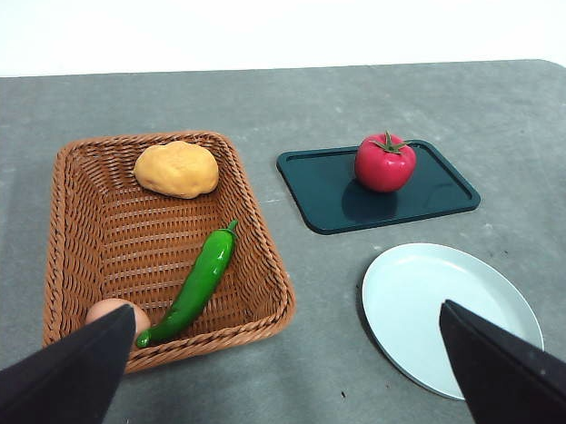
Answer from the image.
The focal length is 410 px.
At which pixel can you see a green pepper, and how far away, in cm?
(197, 284), 38.6 cm
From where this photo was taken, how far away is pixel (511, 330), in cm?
43.2
